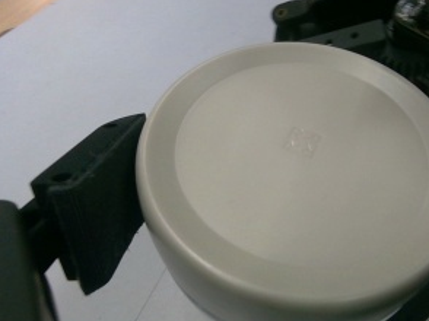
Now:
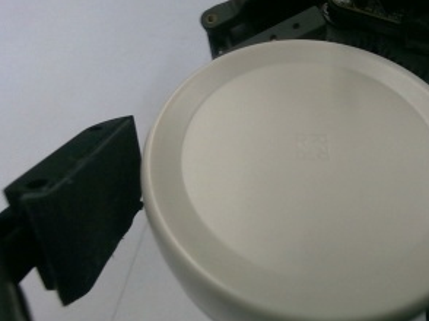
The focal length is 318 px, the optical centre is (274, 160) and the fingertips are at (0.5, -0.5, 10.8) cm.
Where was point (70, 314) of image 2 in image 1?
[91, 303]
